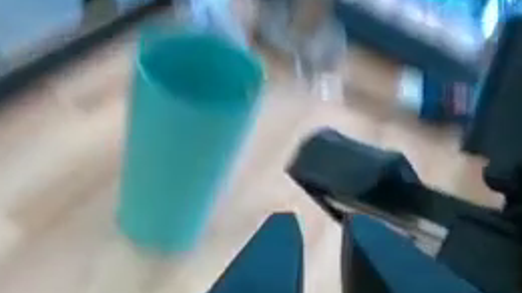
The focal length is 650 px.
1. I'd like the distance from the camera to the teal cup. I need it in mm.
about 400 mm
2. Give me a length estimate for the teal cup. I need it in mm.
about 140 mm
3. What would you say the width of the teal cup is, in mm?
about 66 mm
